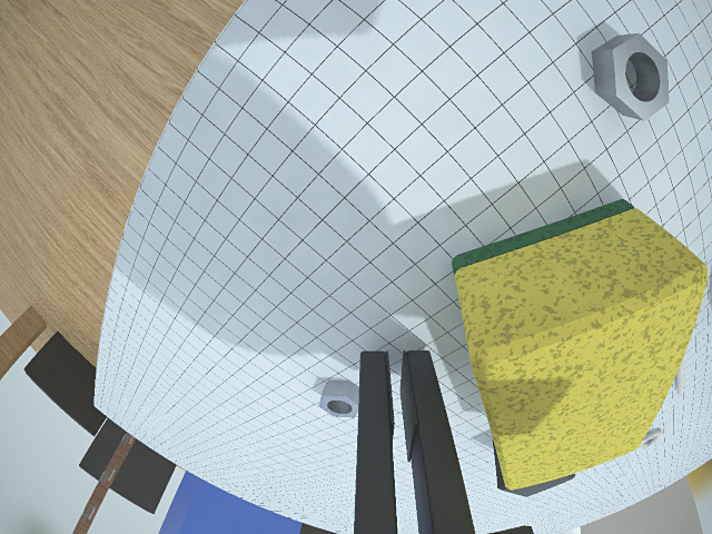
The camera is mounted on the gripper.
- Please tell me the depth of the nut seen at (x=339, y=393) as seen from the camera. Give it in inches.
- About 4.6 inches.
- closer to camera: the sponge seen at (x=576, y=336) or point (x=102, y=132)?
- The sponge seen at (x=576, y=336).
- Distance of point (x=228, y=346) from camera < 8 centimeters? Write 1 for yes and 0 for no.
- 0
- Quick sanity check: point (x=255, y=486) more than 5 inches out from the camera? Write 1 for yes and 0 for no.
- 1
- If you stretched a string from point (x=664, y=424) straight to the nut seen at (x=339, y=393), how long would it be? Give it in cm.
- About 24.0 centimeters.
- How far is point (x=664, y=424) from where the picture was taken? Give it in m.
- About 0.127 meters.
